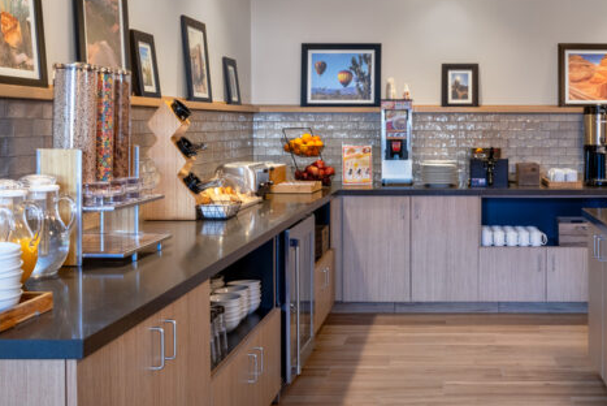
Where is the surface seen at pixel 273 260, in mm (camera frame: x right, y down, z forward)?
(-129, 273, 3807)

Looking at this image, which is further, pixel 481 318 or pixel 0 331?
pixel 481 318

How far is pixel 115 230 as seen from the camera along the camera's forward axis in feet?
10.2

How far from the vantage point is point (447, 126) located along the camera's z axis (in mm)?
6224

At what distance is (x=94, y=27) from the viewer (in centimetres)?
360

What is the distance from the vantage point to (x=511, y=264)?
18.2 ft

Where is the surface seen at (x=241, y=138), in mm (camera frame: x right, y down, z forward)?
(-458, -503, 6096)

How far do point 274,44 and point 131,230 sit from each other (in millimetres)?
3642

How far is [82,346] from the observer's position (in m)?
1.70

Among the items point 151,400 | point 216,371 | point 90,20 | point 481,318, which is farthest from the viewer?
point 481,318

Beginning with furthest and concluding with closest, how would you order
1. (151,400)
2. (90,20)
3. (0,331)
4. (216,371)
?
1. (90,20)
2. (216,371)
3. (151,400)
4. (0,331)

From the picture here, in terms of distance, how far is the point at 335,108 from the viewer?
20.6ft

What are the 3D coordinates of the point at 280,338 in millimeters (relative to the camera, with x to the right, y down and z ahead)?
(-97, 655, 3870)

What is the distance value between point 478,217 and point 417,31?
1.69 metres

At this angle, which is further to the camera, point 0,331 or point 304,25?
point 304,25

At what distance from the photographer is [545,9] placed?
600 centimetres

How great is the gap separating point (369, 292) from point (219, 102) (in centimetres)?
174

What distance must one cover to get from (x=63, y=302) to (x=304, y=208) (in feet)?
7.71

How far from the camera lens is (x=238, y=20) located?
6.07 meters

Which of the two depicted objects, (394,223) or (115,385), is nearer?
(115,385)

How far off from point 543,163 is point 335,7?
2.14 meters

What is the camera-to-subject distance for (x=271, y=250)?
383cm

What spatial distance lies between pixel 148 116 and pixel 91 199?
5.03 ft
